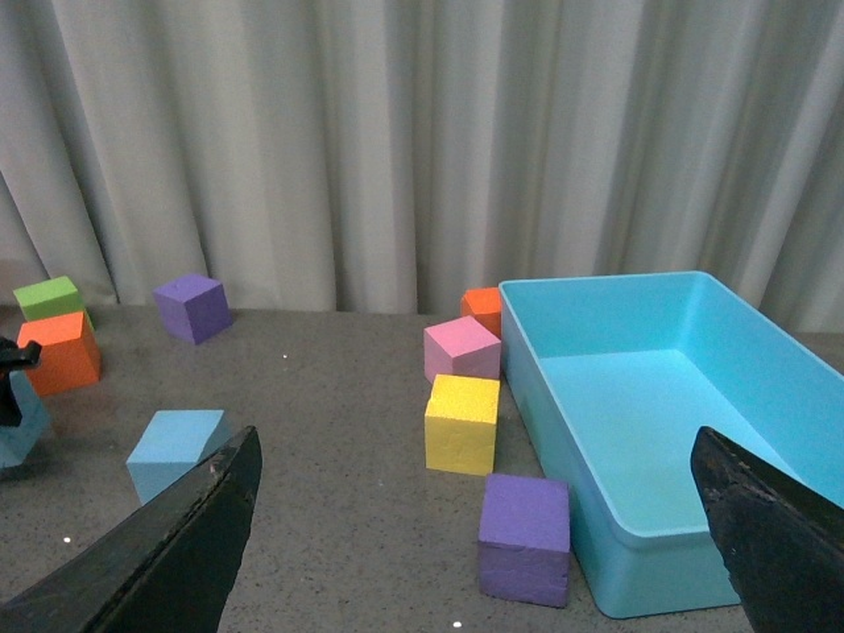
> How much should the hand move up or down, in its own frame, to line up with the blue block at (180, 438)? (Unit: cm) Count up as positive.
-21.5
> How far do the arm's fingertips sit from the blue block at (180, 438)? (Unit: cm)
37.5
